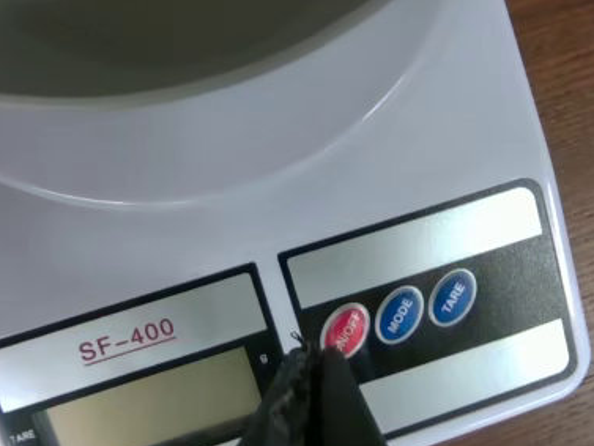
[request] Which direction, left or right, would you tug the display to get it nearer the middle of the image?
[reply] right
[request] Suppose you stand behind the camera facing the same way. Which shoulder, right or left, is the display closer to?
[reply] left
